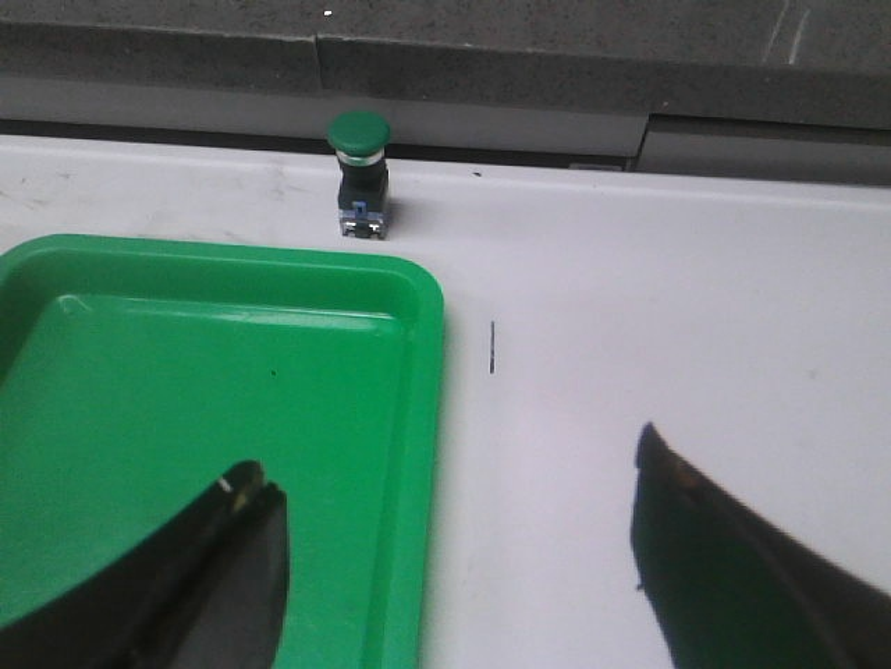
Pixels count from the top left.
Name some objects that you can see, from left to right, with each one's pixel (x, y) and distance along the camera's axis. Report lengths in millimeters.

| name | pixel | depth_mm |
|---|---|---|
| green plastic tray | [134, 374] | 383 |
| green push button switch | [355, 134] | 408 |

